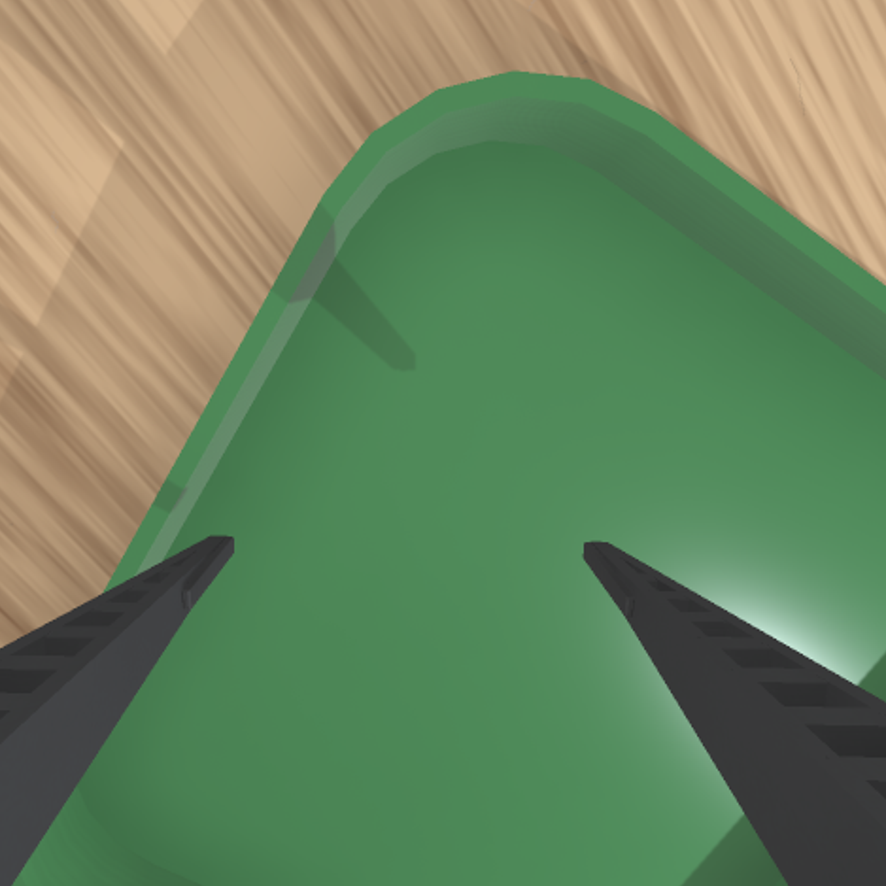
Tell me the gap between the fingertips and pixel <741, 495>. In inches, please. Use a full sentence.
Pixel <741, 495> sits 4.9 inches from the gripper's fingertips.
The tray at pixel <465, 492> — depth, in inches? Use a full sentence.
The depth of the tray is 7.3 inches.
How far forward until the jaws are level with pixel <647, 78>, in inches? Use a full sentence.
For the fingertips to be even with pixel <647, 78>, the arm must advance 1.9 inches.
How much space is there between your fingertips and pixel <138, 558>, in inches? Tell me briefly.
Straight-line range from the fingertips to pixel <138, 558>: 3.0 inches.
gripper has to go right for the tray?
yes
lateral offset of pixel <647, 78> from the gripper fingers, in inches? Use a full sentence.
Seen from the wrist camera, pixel <647, 78> is offset from the fingertips by 2.8 inches to the right.
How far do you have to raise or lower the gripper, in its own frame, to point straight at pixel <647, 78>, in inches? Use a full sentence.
Viewed through the wrist-mounted camera, pixel <647, 78> is displaced vertically from the gripper's boresight by 5.2 inches up.
